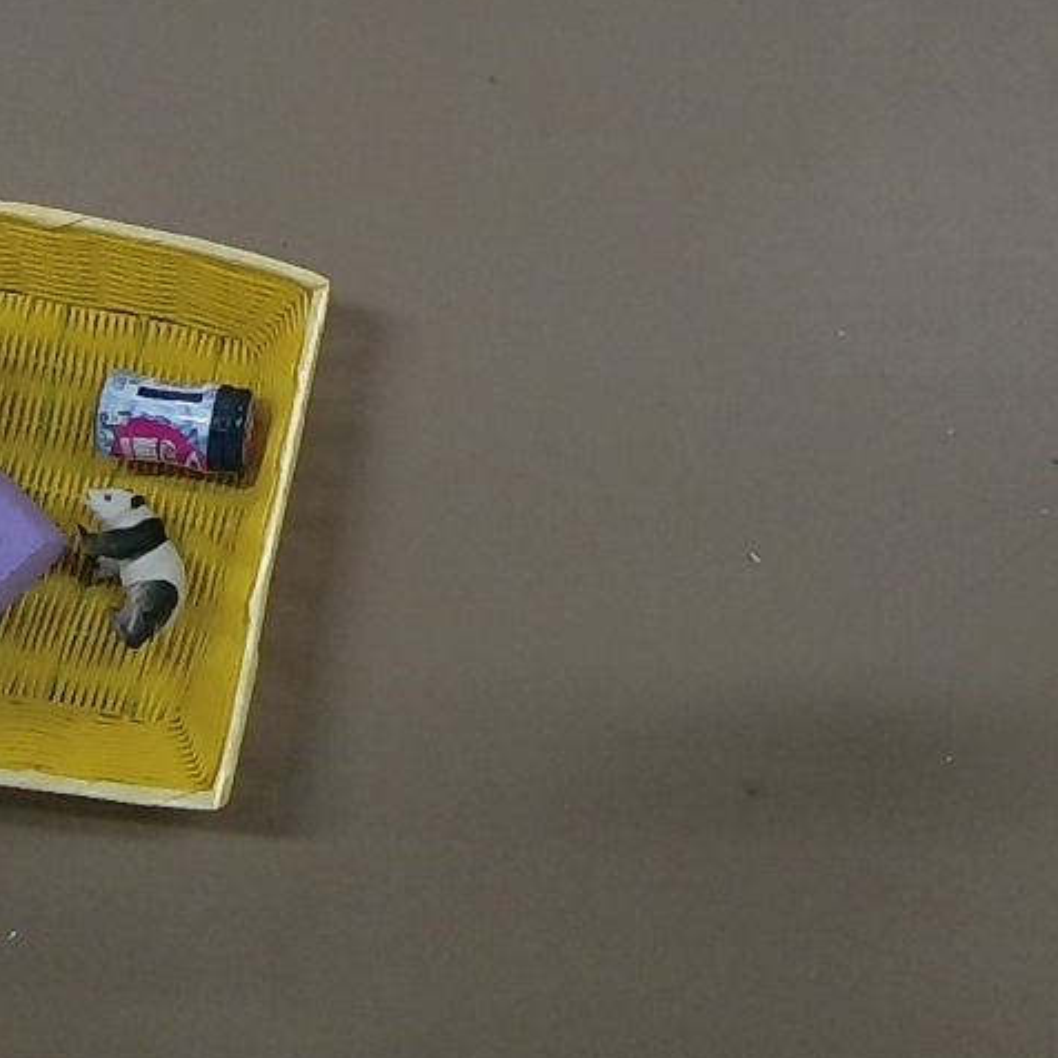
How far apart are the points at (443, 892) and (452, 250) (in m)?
0.363
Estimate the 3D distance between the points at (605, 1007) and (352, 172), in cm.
49.0
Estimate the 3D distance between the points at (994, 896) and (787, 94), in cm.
47.1
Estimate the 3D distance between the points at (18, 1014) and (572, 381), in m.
0.460
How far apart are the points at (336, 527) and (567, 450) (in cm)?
14.0
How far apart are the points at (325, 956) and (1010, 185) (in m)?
0.587
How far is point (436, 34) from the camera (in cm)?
90.8
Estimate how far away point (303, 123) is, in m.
0.899
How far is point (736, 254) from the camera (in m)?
0.891
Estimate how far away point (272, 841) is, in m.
0.845
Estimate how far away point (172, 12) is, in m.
0.905
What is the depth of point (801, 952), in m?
0.841
